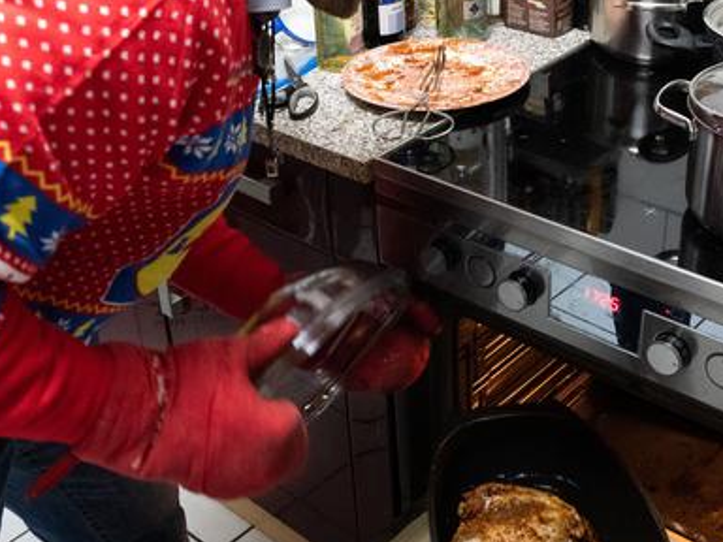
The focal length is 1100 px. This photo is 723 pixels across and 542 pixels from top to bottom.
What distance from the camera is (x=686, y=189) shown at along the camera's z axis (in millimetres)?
1148

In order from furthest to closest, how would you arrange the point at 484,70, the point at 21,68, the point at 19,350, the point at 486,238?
the point at 484,70 > the point at 486,238 > the point at 19,350 > the point at 21,68

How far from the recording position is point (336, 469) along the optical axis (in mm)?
1649

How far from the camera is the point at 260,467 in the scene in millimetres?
897

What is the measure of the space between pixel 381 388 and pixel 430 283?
0.52 ft

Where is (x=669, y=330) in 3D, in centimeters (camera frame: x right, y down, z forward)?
(29, 6, 105)

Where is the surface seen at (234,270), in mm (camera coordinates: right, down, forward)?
(-139, -1, 1213)

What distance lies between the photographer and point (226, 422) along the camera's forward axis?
884 millimetres

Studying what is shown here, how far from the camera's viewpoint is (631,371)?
1110 mm

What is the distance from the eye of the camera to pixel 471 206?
3.88 feet

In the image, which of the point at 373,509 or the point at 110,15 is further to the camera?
the point at 373,509

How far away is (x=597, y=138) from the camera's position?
4.24 ft

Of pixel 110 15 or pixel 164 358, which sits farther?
pixel 164 358

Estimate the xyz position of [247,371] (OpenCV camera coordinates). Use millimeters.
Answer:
(-96, 85, 940)

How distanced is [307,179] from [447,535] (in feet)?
1.53

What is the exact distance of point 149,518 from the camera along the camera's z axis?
4.61 ft

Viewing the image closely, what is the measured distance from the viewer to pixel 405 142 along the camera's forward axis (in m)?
1.30

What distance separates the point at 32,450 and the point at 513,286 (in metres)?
0.56

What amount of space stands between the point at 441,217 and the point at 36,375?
56 cm

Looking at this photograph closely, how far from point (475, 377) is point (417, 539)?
0.27 metres

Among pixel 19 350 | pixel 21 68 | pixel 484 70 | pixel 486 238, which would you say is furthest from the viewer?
pixel 484 70

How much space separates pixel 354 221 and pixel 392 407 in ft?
0.92
